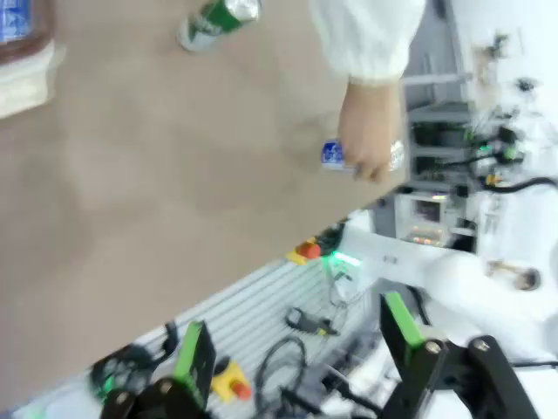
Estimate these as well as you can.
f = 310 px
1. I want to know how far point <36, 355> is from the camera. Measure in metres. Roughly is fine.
0.31
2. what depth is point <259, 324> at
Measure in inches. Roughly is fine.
31
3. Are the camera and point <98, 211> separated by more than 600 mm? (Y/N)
N
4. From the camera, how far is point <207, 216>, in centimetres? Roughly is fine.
48
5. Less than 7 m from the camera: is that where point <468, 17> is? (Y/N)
Y
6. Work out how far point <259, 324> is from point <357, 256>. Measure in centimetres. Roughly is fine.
35
